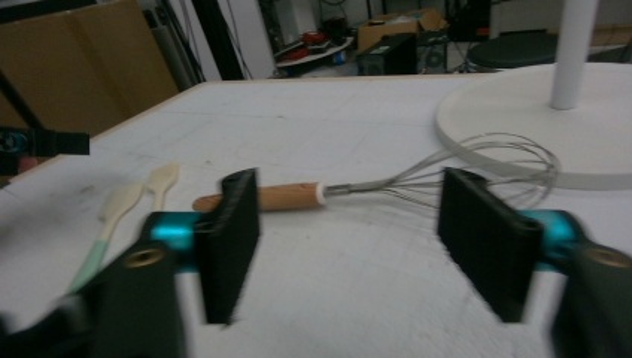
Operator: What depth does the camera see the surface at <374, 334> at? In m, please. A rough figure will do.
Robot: 0.16
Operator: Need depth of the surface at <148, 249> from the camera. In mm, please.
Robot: 66
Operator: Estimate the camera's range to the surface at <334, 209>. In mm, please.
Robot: 250
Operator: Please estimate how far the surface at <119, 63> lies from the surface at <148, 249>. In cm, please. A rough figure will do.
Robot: 217
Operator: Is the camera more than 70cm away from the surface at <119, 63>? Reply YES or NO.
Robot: YES.
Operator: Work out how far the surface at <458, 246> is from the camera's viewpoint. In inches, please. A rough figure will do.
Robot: 4
